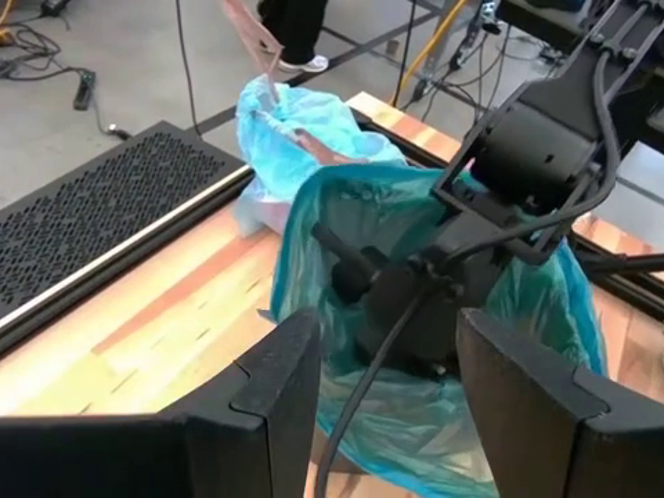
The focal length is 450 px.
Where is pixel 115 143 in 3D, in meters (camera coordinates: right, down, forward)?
(-0.883, -0.433, 1.875)

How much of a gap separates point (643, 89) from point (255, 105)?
69.4cm

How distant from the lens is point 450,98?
2626 millimetres

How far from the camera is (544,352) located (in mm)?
78

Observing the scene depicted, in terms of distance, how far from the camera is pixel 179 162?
996 millimetres

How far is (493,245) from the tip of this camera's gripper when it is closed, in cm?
15.4

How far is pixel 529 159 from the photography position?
0.845ft

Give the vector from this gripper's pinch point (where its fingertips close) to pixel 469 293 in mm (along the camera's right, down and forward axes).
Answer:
(62, 5, 141)

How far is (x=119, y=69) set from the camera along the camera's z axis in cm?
224.5

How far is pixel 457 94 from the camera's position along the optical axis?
2.619 metres

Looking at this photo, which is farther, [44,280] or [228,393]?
[44,280]

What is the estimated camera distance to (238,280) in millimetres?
582

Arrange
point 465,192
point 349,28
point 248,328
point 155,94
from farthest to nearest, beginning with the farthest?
point 349,28, point 155,94, point 248,328, point 465,192

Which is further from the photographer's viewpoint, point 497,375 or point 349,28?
point 349,28

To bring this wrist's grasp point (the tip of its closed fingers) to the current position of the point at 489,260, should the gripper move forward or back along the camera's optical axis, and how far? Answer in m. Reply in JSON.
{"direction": "forward", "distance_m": 0.145}

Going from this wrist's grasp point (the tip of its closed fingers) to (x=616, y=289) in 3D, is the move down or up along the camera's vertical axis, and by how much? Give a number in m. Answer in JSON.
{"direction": "down", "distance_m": 0.043}

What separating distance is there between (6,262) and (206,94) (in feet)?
5.534

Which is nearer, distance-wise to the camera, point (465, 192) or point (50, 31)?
point (465, 192)

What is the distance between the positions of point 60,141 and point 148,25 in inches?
45.19

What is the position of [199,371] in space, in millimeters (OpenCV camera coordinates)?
(-143, 133, 492)

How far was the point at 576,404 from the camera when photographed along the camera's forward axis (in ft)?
0.197

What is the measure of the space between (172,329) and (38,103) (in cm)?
191.4

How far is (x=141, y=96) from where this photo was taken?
213.1 cm

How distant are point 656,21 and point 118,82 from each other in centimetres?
233.7

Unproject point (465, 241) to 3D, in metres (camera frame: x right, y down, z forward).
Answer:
(0.074, -0.004, 0.244)

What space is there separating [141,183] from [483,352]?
37.70 inches

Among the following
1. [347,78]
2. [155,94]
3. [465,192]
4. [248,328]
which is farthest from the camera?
[347,78]
